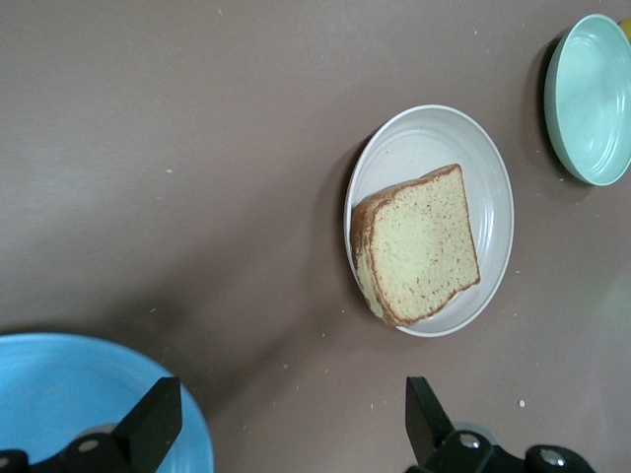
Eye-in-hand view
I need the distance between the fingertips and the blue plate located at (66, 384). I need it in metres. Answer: 0.139
